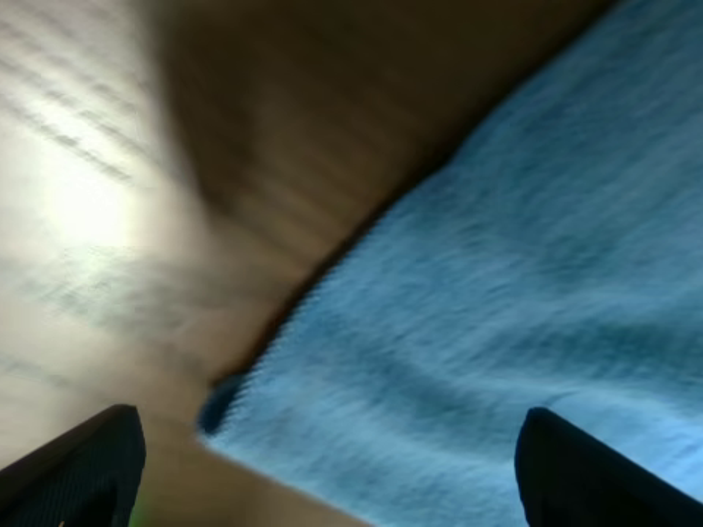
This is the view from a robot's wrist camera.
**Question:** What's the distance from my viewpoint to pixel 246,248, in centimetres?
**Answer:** That's 13.6 cm.

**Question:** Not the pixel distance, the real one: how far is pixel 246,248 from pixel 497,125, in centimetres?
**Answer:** Roughly 7.7 cm in a straight line.

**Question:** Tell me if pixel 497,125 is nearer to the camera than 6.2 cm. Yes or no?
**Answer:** No.

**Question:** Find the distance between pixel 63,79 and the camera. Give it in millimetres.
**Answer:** I'd say 103 mm.

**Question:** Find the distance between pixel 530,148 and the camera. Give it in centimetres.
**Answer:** Maybe 13.8 cm.

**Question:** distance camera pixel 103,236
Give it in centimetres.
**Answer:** Looks like 12.5 cm.

